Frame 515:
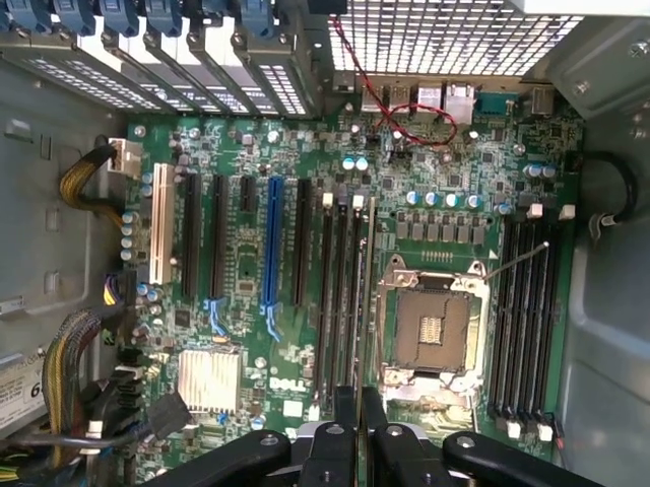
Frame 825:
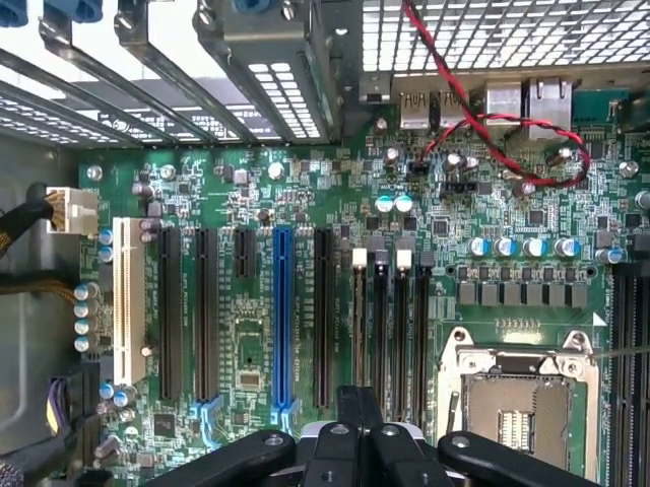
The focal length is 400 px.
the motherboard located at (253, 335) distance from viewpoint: 8 in
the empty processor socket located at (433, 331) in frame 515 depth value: 11 in
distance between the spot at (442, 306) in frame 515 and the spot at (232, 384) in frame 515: 6 in
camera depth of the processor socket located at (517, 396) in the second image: 8 in
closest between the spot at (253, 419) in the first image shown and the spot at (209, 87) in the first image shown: the spot at (209, 87) in the first image shown
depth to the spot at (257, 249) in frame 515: 12 in
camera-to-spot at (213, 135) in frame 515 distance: 11 in
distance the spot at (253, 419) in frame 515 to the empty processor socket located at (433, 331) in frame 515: 6 in
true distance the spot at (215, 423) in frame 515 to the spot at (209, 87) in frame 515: 9 in
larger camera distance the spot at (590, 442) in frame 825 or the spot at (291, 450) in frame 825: the spot at (590, 442) in frame 825
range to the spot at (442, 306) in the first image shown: 11 in
